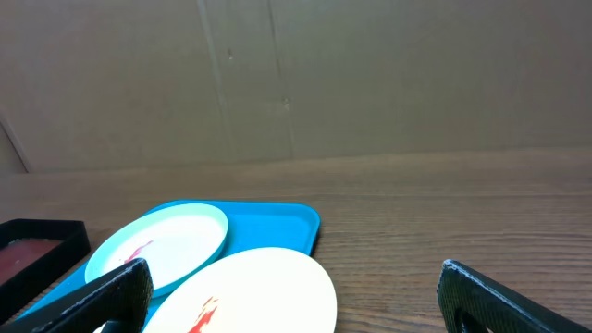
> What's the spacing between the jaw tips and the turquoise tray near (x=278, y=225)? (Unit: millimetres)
343 mm
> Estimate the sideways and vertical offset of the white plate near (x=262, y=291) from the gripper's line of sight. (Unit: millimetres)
34 mm to the left and 180 mm down
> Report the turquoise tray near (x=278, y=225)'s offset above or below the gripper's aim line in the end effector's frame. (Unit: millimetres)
187 mm down
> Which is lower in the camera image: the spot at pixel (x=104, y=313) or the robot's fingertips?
the spot at pixel (x=104, y=313)
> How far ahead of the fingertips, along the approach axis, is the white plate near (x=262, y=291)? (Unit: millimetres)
159 mm
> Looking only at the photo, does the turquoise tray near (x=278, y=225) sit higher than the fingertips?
yes
